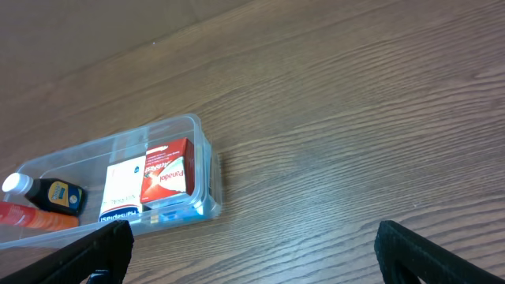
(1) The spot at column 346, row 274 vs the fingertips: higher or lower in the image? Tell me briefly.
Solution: In the image, the spot at column 346, row 274 appears lower than the fingertips.
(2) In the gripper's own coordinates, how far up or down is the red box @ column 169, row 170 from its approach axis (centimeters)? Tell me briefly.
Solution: It's 11.2 centimeters down.
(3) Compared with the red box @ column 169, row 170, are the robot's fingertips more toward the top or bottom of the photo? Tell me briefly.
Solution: The robot's fingertips are closer to the bottom edge than the red box @ column 169, row 170.
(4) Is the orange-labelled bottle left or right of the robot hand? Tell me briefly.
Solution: My answer: left.
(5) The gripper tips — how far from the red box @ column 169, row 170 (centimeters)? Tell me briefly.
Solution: roughly 28.2 centimeters
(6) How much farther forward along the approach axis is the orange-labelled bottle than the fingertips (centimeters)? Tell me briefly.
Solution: That'd be 21.0 centimeters.
